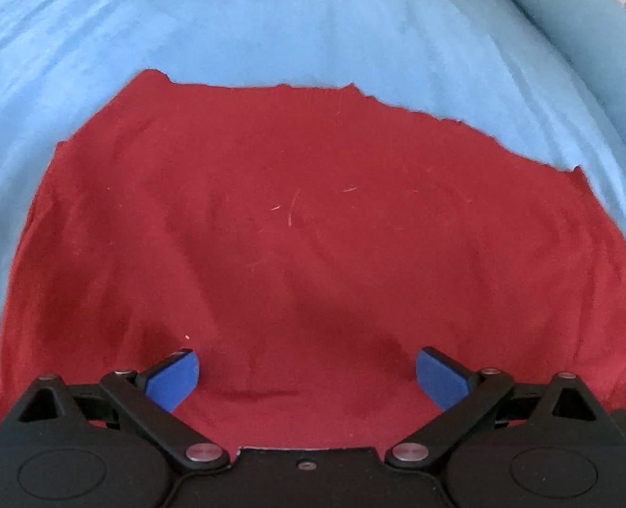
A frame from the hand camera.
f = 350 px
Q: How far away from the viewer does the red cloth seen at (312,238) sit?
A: about 18.1 cm
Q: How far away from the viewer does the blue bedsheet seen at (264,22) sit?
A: about 28.1 cm
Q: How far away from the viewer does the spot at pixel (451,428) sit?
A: about 6.7 cm
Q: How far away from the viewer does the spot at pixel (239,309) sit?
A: about 15.9 cm
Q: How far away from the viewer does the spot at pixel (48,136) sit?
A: about 18.6 cm
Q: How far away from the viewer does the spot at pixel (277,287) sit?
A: about 16.7 cm
